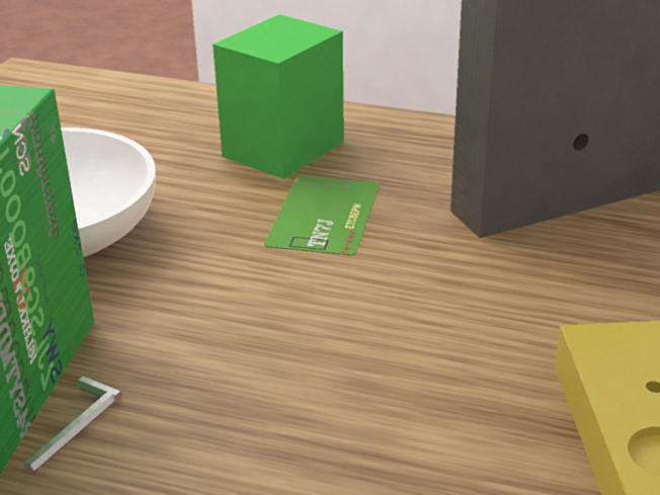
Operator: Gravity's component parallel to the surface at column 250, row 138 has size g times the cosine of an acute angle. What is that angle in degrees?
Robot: 0°
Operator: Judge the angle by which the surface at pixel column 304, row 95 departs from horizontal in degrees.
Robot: 90°
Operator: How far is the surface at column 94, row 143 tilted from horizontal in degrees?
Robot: 82°
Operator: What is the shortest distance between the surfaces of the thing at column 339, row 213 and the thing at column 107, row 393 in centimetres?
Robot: 14.4 cm
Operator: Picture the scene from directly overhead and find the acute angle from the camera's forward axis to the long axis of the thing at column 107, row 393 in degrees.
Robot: 31°
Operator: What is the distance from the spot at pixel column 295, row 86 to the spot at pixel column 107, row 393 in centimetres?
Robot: 24.8 cm
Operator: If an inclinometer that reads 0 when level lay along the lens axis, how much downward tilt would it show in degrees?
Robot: 32°
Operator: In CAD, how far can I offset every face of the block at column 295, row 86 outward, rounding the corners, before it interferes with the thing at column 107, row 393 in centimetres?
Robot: 21.9 cm
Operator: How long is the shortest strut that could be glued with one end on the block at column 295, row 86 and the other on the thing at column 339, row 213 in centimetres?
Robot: 0.6 cm
